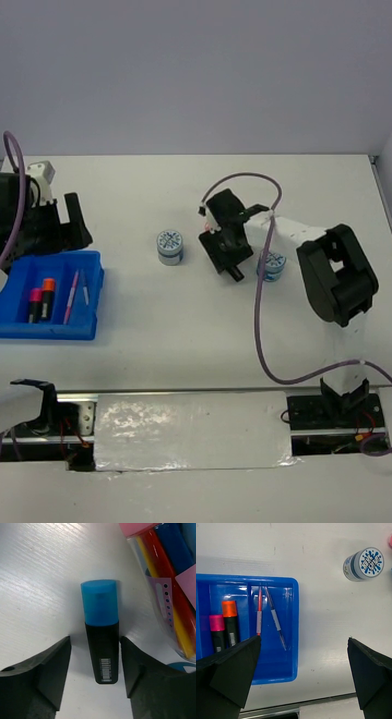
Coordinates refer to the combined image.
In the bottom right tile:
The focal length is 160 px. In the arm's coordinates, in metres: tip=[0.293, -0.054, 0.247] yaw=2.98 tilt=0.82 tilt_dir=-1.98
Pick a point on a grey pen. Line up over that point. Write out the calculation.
Grey pen: pixel (275, 621)
Spot straight below the gripper: (281, 620)
Offset right in the image ~ -0.016 m
Offset up in the image ~ -0.001 m
Image right, in the arm's axes = (cos(yaw), sin(yaw)) = (cos(2.98), sin(2.98)) = (-0.987, 0.161)
Image up, in the arm's axes = (-sin(yaw), cos(yaw)) = (-0.161, -0.987)
Move = offset right * image right + offset up * image up = -0.016 * (-0.987, 0.161) + (-0.001) * (-0.161, -0.987) = (0.016, -0.002) m
New position = tip + move = (0.293, -0.054) + (0.016, -0.002) = (0.309, -0.056) m
Distance to move = sqrt(0.016**2 + (-0.002)**2) = 0.016 m
Lined up to begin with (within 0.02 m)? 0.016 < 0.02, so yes
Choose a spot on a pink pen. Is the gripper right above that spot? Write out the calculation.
Pink pen: pixel (258, 615)
Spot straight below the gripper: (281, 620)
Offset right in the image ~ -0.050 m
Offset up in the image ~ 0.013 m
Image right, in the arm's axes = (cos(yaw), sin(yaw)) = (cos(2.98), sin(2.98)) = (-0.987, 0.161)
Image up, in the arm's axes = (-sin(yaw), cos(yaw)) = (-0.161, -0.987)
Move = offset right * image right + offset up * image up = -0.050 * (-0.987, 0.161) + 0.013 * (-0.161, -0.987) = (0.047, -0.021) m
New position = tip + move = (0.293, -0.054) + (0.047, -0.021) = (0.340, -0.075) m
Distance to move = sqrt(0.047**2 + (-0.021)**2) = 0.051 m
Lined up (within 0.02 m)? 0.051 >= 0.02, so no
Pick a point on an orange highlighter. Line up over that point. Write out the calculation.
Orange highlighter: pixel (231, 623)
Spot straight below the gripper: (281, 620)
Offset right in the image ~ -0.106 m
Offset up in the image ~ -0.003 m
Image right, in the arm's axes = (cos(yaw), sin(yaw)) = (cos(2.98), sin(2.98)) = (-0.987, 0.161)
Image up, in the arm's axes = (-sin(yaw), cos(yaw)) = (-0.161, -0.987)
Move = offset right * image right + offset up * image up = -0.106 * (-0.987, 0.161) + (-0.003) * (-0.161, -0.987) = (0.105, -0.014) m
New position = tip + move = (0.293, -0.054) + (0.105, -0.014) = (0.398, -0.068) m
Distance to move = sqrt(0.105**2 + (-0.014)**2) = 0.106 m
Lined up to begin with (within 0.02 m)? 0.106 >= 0.02, so no
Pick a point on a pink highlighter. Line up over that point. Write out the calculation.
Pink highlighter: pixel (217, 632)
Spot straight below the gripper: (281, 620)
Offset right in the image ~ -0.132 m
Offset up in the image ~ -0.024 m
Image right, in the arm's axes = (cos(yaw), sin(yaw)) = (cos(2.98), sin(2.98)) = (-0.987, 0.161)
Image up, in the arm's axes = (-sin(yaw), cos(yaw)) = (-0.161, -0.987)
Move = offset right * image right + offset up * image up = -0.132 * (-0.987, 0.161) + (-0.024) * (-0.161, -0.987) = (0.134, 0.002) m
New position = tip + move = (0.293, -0.054) + (0.134, 0.002) = (0.427, -0.052) m
Distance to move = sqrt(0.134**2 + 0.002**2) = 0.134 m
Lined up to begin with (within 0.02 m)? 0.134 >= 0.02, so no
